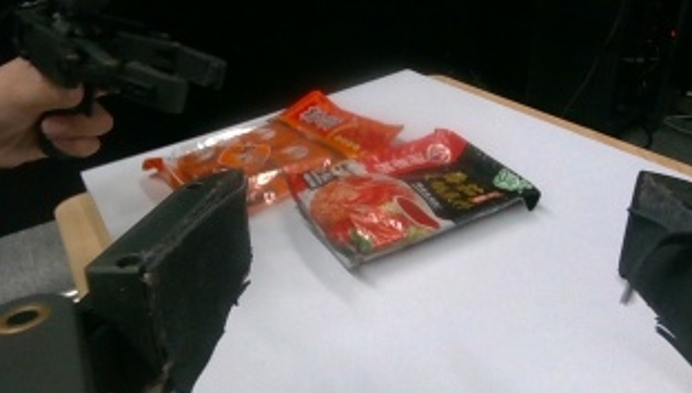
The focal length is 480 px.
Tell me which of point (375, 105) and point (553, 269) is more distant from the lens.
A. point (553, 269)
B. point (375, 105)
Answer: B
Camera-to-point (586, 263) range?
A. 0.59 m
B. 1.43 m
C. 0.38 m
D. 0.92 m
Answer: C
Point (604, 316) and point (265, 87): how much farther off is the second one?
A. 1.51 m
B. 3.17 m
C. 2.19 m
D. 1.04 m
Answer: D
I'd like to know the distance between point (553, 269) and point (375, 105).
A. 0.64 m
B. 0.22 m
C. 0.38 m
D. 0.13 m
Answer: C
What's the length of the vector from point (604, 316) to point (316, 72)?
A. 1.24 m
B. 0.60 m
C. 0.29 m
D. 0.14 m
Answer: A
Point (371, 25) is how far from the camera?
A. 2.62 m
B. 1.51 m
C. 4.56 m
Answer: B
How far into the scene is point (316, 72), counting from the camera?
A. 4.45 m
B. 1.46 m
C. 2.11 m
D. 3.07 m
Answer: B
